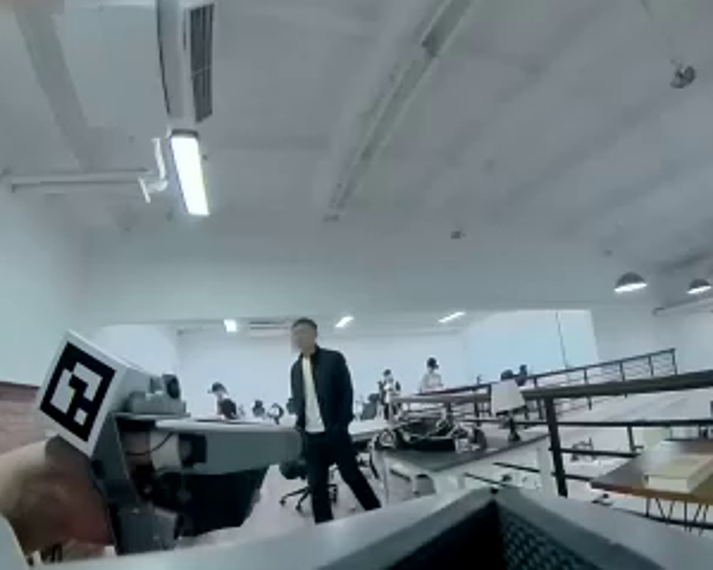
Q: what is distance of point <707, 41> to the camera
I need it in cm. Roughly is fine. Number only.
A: 186
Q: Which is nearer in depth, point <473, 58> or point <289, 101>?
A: point <473, 58>
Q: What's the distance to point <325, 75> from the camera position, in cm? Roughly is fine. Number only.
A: 291
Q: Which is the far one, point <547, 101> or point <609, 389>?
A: point <547, 101>
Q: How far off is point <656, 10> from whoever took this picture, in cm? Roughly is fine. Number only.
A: 184
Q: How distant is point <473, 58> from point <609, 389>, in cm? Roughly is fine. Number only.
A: 285
